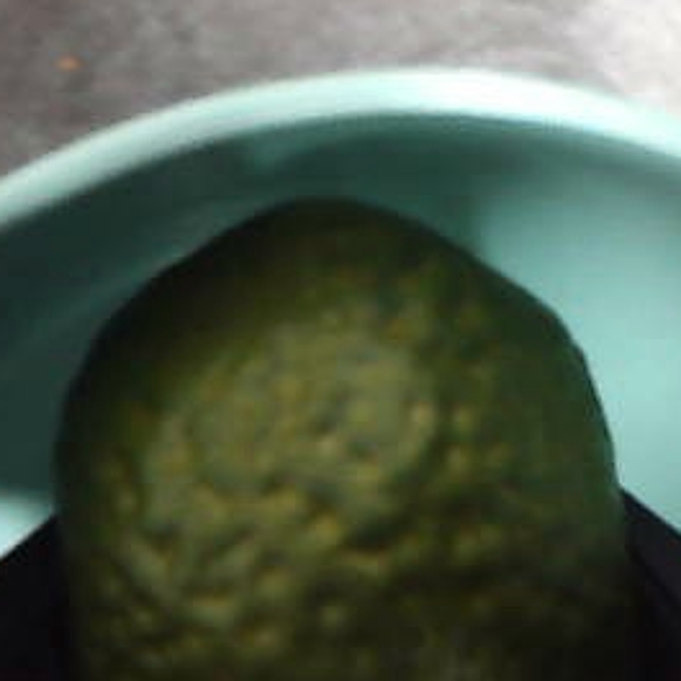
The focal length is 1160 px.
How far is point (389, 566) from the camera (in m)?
0.085
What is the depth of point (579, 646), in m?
0.089
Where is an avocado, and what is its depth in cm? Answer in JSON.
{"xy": [345, 564], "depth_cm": 8.6}
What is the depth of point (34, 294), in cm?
13.2
